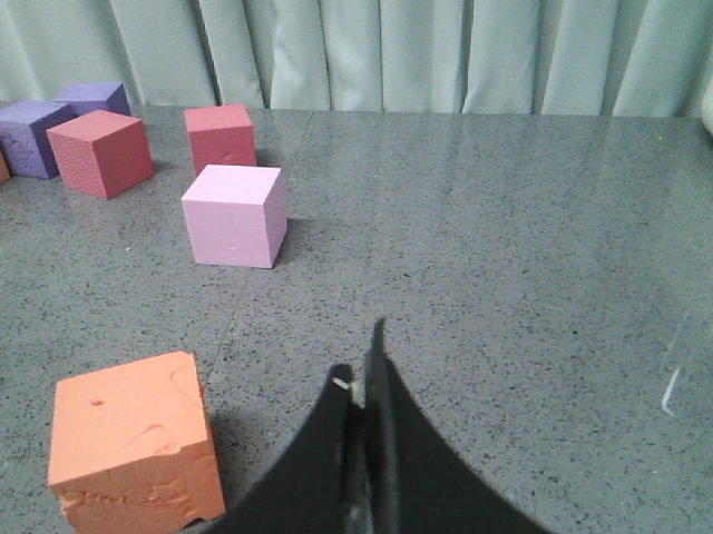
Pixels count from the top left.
| the surface at x=382, y=490 z distance from camera | 0.076 m |
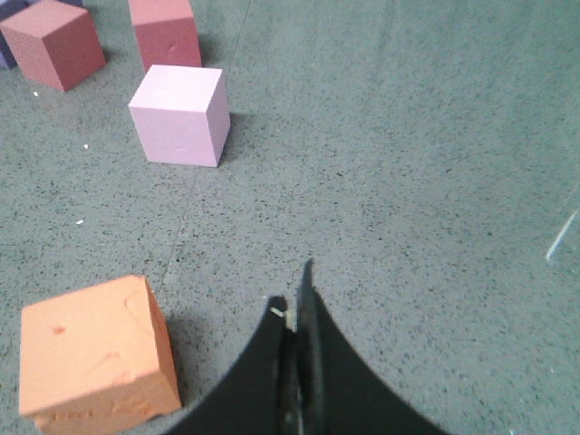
| the surface at x=499, y=396 z distance from camera | 0.263 m |
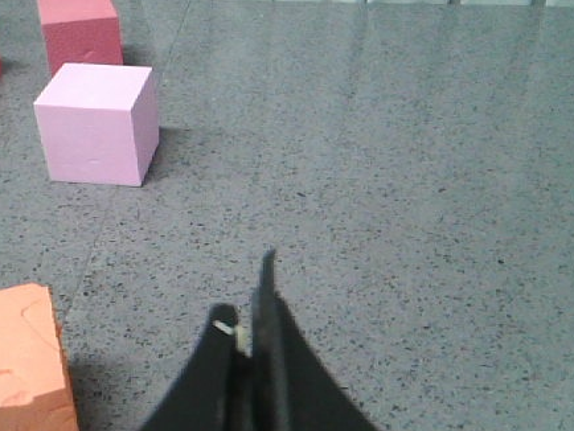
| the surface at x=144, y=46 z distance from camera | 0.603 m |
